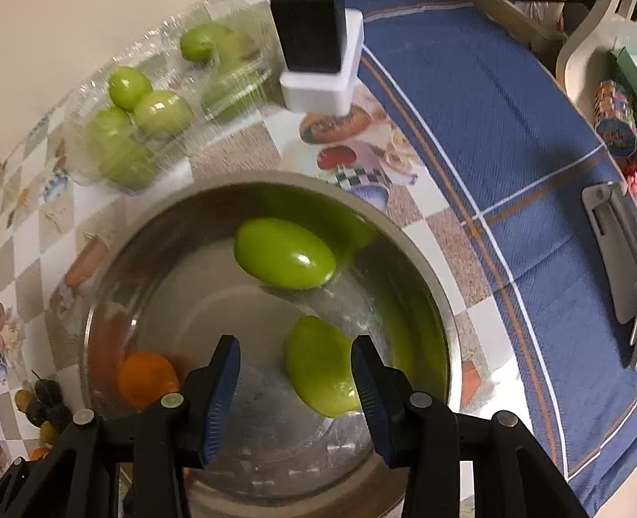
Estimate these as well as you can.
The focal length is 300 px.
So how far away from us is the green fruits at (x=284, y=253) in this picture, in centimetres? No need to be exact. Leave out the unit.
16
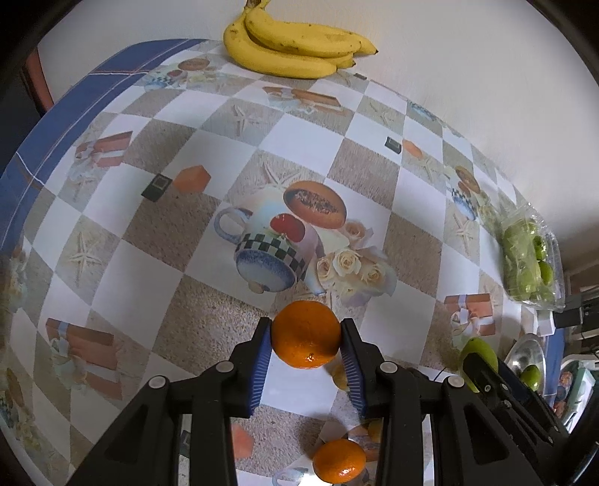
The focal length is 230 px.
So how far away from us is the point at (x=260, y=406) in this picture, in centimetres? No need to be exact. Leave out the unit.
13
